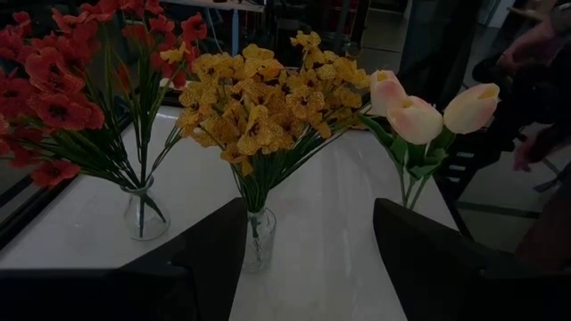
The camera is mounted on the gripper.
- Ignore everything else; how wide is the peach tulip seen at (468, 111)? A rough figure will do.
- 0.03 m
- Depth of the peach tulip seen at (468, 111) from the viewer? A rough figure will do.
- 0.22 m
